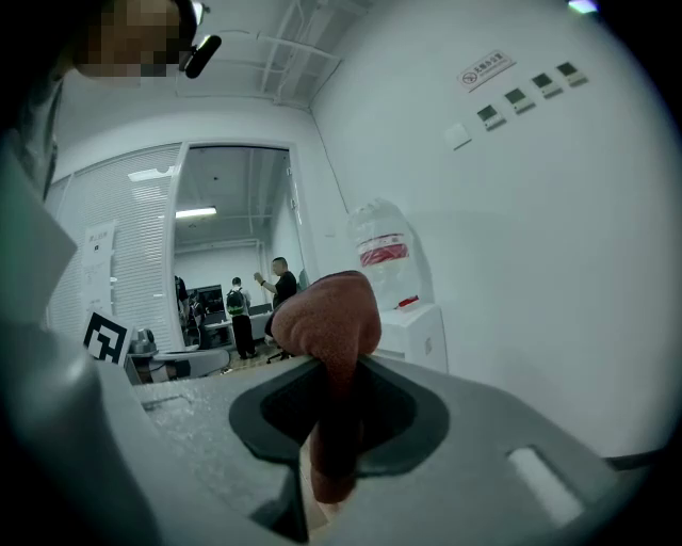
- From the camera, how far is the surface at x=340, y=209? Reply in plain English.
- Along the camera's viewing axis, the surface at x=340, y=209 is 115.6 centimetres out.
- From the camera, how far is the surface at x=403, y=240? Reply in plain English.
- Along the camera's viewing axis, the surface at x=403, y=240 is 59.6 centimetres out.
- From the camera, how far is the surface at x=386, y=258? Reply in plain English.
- Along the camera's viewing axis, the surface at x=386, y=258 is 58.3 centimetres out.
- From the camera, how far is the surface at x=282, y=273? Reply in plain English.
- Along the camera's viewing axis, the surface at x=282, y=273 is 210.5 centimetres out.
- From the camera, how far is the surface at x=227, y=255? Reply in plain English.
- Along the camera's viewing axis, the surface at x=227, y=255 is 388.4 centimetres out.
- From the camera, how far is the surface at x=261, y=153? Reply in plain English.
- Along the camera's viewing axis, the surface at x=261, y=153 is 222.7 centimetres out.
